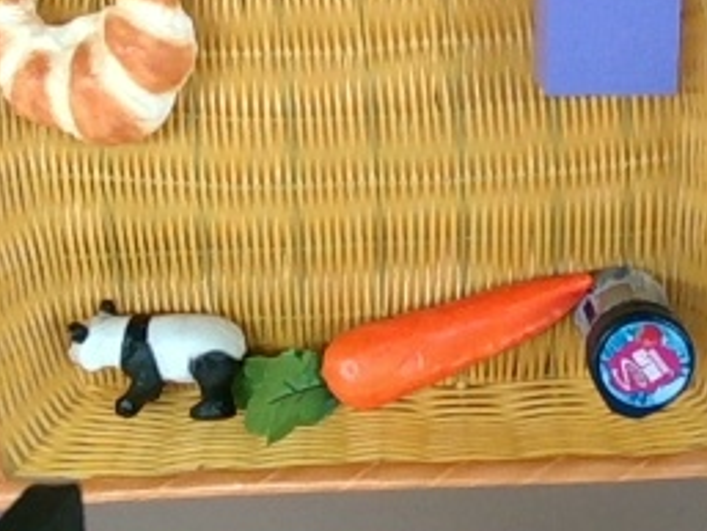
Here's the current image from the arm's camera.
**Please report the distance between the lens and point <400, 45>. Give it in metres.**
Approximately 0.534 metres.

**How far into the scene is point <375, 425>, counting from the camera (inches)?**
Approximately 21.7 inches.

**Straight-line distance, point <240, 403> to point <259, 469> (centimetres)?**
Approximately 3.9 centimetres.

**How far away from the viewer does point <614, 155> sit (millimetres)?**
Approximately 533 millimetres.

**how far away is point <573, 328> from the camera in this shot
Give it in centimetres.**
Approximately 55.0 centimetres.

